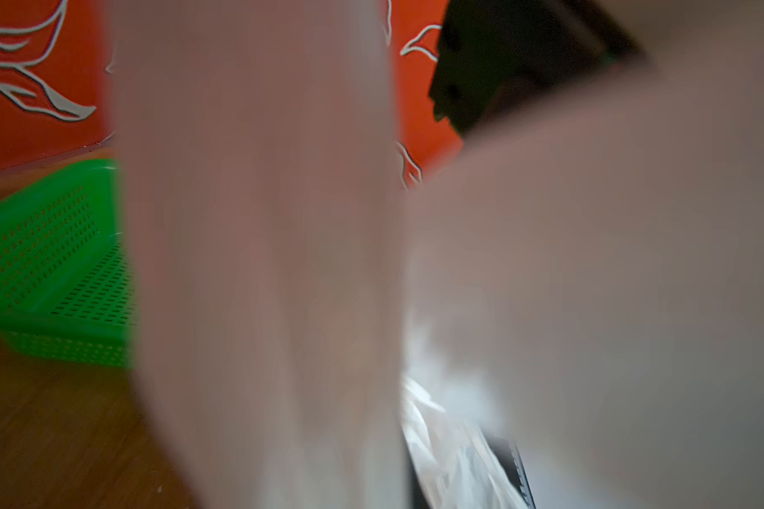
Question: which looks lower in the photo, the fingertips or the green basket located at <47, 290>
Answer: the fingertips

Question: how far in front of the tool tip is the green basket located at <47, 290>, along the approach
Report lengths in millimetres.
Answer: approximately 193mm

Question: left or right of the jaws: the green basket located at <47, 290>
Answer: left

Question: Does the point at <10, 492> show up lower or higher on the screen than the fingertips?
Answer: lower

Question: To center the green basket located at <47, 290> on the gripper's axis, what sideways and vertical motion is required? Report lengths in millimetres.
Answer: 357mm to the left and 92mm down

